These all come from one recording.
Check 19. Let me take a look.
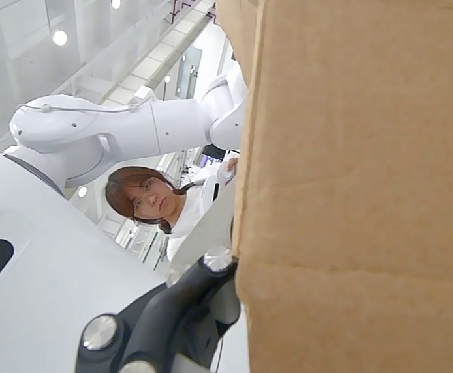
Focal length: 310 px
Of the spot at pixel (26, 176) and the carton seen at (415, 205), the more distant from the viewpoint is the spot at pixel (26, 176).
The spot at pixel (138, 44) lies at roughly 588 centimeters from the camera.
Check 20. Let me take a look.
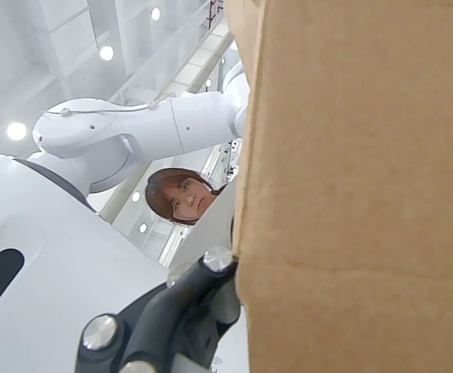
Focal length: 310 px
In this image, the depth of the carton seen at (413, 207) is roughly 6 centimeters.
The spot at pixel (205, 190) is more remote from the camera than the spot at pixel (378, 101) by 92 centimeters.
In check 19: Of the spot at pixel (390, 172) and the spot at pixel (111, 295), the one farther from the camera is the spot at pixel (111, 295).
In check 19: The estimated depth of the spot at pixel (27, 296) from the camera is 32 centimeters.
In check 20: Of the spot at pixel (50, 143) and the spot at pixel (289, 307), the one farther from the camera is the spot at pixel (50, 143).
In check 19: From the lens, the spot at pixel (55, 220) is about 37 centimeters away.
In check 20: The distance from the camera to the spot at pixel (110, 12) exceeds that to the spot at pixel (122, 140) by 401 centimeters.
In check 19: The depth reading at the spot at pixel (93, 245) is 39 centimeters.
